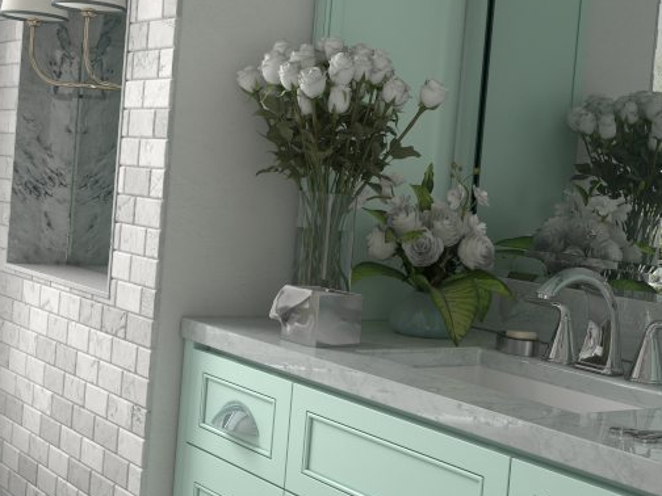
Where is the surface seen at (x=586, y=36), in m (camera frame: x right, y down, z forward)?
(0.58, -0.48, 2.62)

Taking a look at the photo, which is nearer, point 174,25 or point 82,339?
point 174,25

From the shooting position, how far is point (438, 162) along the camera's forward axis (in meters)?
2.93

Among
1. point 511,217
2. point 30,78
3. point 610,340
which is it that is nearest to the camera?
point 610,340

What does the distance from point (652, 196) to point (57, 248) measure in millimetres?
1761

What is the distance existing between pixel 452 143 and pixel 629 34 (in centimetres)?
58

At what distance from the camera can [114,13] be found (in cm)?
291

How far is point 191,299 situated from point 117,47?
93cm

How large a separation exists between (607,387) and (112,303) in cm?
117

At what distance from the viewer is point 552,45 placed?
8.89ft

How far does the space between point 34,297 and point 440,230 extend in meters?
1.21

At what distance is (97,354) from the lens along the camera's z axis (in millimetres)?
2802

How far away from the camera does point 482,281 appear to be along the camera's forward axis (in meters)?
2.62

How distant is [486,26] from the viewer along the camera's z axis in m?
2.88

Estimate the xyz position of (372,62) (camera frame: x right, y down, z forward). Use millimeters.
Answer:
(86, -388, 2423)

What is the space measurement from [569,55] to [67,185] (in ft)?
5.04

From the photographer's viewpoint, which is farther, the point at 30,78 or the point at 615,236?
the point at 30,78

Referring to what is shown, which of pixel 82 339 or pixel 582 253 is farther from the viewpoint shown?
pixel 82 339

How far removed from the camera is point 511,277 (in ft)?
9.10

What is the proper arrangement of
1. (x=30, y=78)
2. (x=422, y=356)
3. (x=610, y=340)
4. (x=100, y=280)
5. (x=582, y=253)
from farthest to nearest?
(x=30, y=78)
(x=100, y=280)
(x=582, y=253)
(x=422, y=356)
(x=610, y=340)

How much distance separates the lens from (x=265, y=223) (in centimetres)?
272

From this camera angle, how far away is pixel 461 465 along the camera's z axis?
1.85m

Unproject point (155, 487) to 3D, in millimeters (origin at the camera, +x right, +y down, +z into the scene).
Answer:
(-394, 538, 2617)
